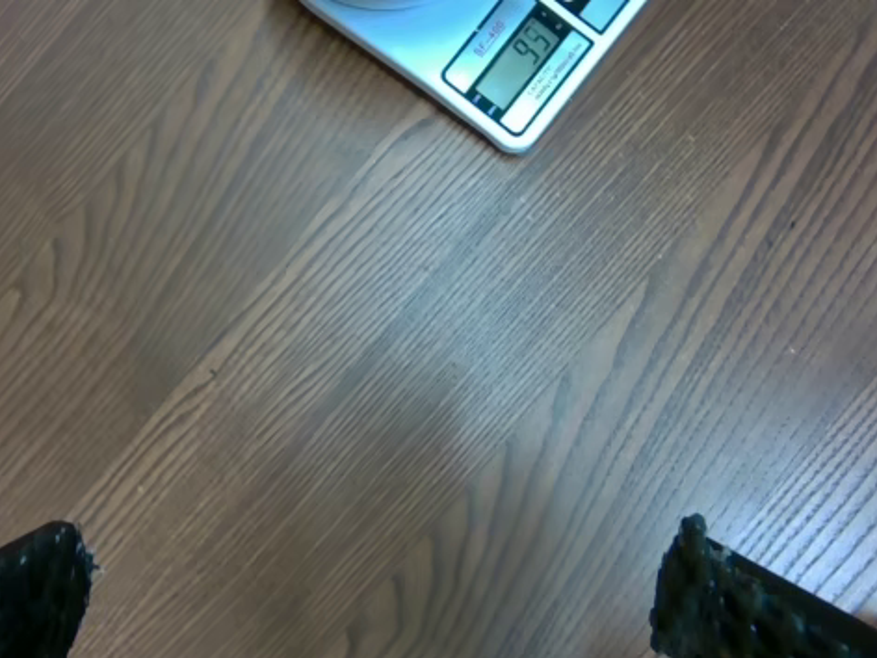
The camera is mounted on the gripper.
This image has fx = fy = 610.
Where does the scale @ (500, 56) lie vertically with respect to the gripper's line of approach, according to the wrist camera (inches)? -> Nudge it 2.6 inches up.
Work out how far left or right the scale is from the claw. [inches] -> About 2.6 inches right, I think.
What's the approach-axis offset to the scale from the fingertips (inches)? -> 11.5 inches in the pointing direction.
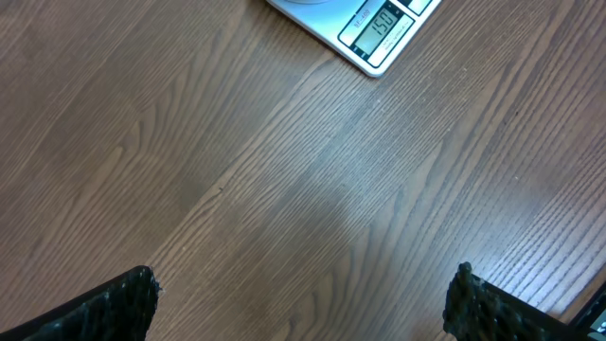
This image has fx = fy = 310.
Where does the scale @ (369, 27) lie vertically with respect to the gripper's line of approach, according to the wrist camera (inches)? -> Nudge it 2.6 inches up.
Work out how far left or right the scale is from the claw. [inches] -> About 2.8 inches right, I think.
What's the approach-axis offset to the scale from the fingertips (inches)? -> 11.5 inches in the pointing direction.
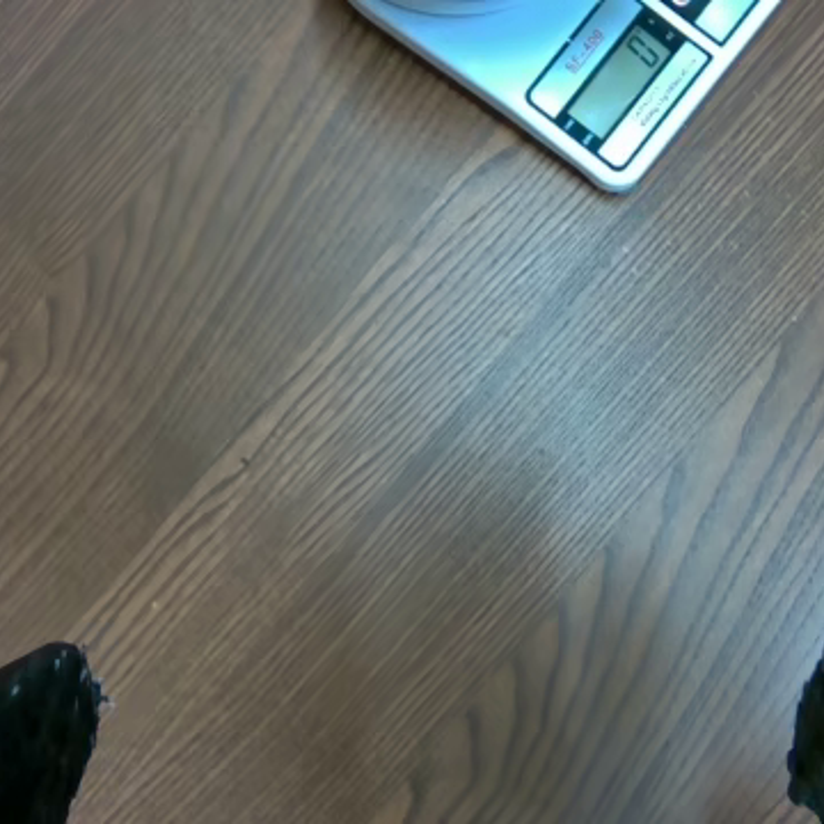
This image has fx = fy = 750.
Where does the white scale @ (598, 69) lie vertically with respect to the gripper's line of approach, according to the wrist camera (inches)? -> Nudge it 2.6 inches up.
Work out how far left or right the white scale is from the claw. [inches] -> About 2.5 inches right, I think.
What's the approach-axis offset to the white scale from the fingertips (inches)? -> 11.6 inches in the pointing direction.
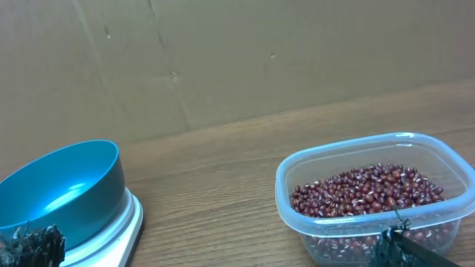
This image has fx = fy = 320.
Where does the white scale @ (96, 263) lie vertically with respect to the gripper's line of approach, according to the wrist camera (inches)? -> Nudge it 8.1 inches down.
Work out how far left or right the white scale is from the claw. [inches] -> About 5.4 inches left, I think.
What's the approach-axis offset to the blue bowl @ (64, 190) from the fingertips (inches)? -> 11.7 inches in the pointing direction.
